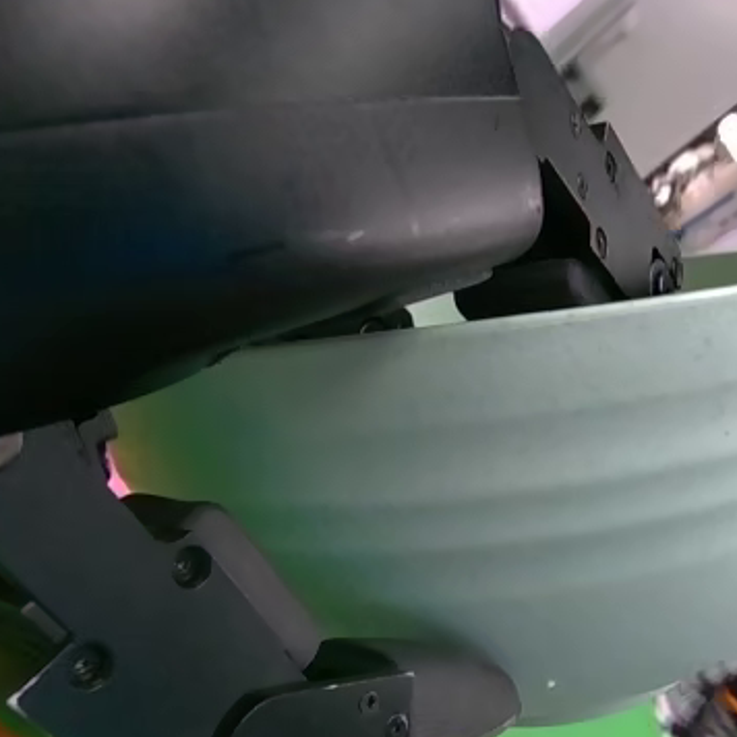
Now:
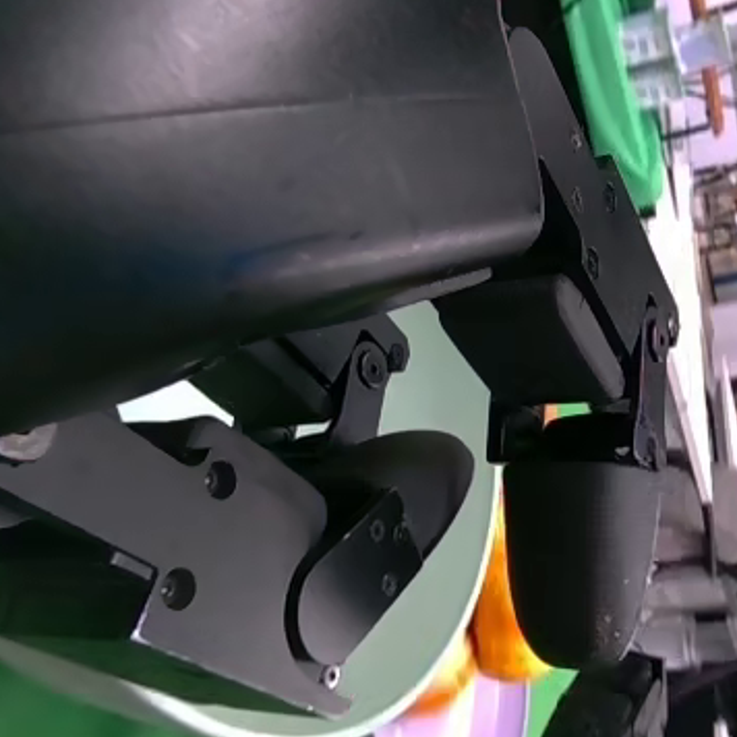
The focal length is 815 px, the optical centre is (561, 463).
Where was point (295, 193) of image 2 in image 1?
on the gripper
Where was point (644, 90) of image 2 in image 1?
hidden
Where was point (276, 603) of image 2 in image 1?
on the gripper
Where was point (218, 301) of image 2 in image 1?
on the gripper
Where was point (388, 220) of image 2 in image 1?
on the gripper
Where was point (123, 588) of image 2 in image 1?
on the gripper
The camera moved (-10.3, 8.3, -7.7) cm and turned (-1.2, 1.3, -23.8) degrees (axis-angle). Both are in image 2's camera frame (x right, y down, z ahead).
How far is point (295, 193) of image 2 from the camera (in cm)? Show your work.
Same point in image 1: it moves with the camera, so can't triangulate
Depth by eye ≈ 6.3 cm
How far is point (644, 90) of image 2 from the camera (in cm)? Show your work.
Same point in image 1: hidden, so can't triangulate
Depth by eye ≈ 96.6 cm
